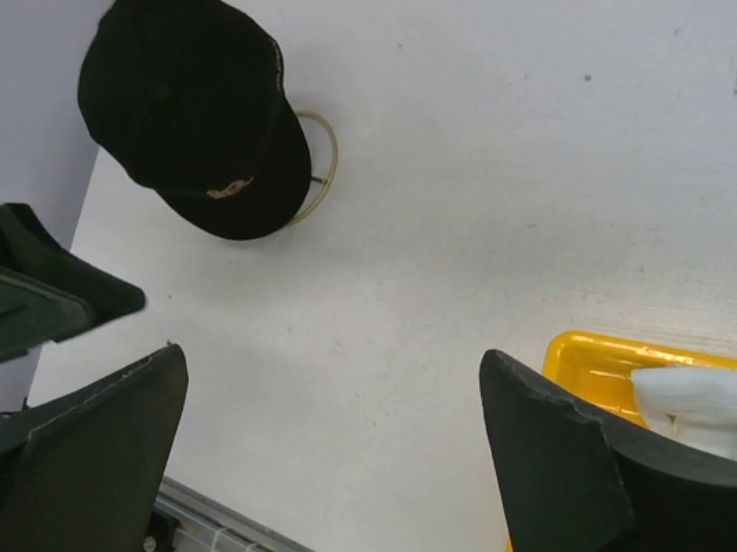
> Tell me the distance between the point at (251, 70) and the point at (386, 123).
[a] 17cm
[b] 27cm
[a]
> Depth of the point at (386, 123) from the viewer?
[a] 37cm
[b] 58cm
[c] 23cm
[d] 93cm
[b]
> What is the distance between the camera and the point at (251, 70)?
[a] 82cm
[b] 47cm
[b]
> Estimate the distance between the camera and the point at (536, 424).
[a] 5cm
[b] 11cm
[c] 3cm
[b]
> Give me the direct distance from the point at (197, 383) to the point at (500, 141).
[a] 43cm
[b] 152cm
[c] 66cm
[d] 100cm
[a]
